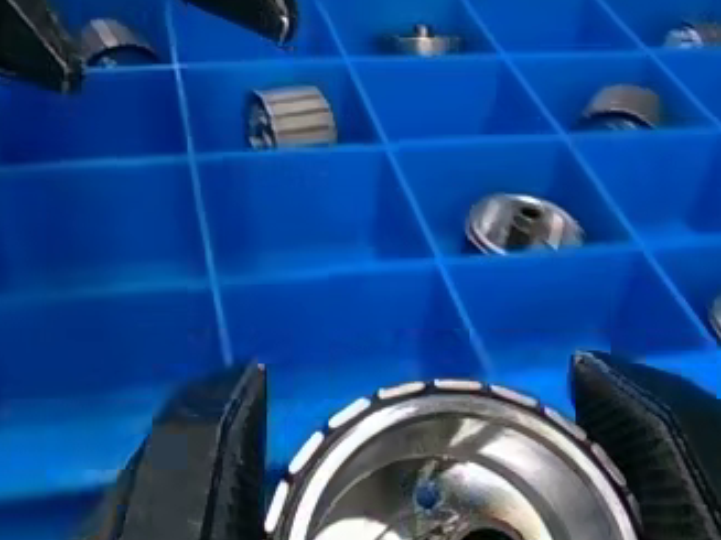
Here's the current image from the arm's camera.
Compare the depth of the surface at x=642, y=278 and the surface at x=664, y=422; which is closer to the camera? The surface at x=664, y=422
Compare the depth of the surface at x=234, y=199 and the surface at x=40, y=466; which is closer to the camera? The surface at x=40, y=466
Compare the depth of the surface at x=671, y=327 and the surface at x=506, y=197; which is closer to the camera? The surface at x=671, y=327
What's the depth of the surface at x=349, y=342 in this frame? 9 inches
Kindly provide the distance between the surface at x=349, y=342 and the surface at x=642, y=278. 3 inches
